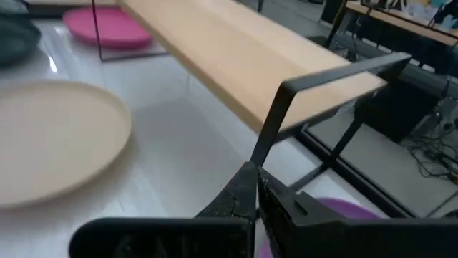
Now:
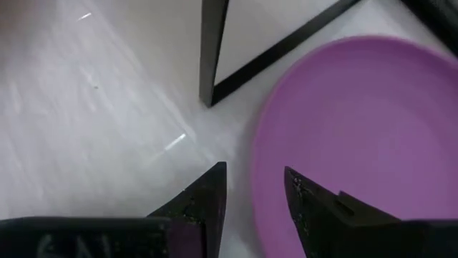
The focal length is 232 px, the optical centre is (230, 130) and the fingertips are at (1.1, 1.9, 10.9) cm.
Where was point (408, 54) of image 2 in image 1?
[356, 212]
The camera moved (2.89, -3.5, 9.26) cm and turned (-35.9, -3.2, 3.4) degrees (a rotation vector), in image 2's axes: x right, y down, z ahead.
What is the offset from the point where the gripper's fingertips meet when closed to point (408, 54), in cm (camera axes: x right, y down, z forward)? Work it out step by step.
In image 1: (356, 212)
Lens distortion: small
Corrected for the turn = (356, 212) rotated by (35.9, 3.2, -3.4) degrees = (373, 53)
Parallax in x = 373 - 408 = -35 px
Pixels from centre = 373 - 230 = 143 px
Depth = (focal length · move right - pixels from centre · move ahead) / parallax = (232 · 2.89 - 143 · 9.26) / (-35) = (670.48 - 1324.18) / (-35) = -653.7 / (-35) = 18.7 cm
Right of the camera ≈ 14.6 cm
Down from the camera ≈ -6.1 cm
Offset = (right, down, depth) - fingertips = (14.6, -6.1, 18.7) - (1.1, 1.9, 10.9) = (13.5, -8.0, 7.8) cm
If I closed now, would that point be between the fingertips? no
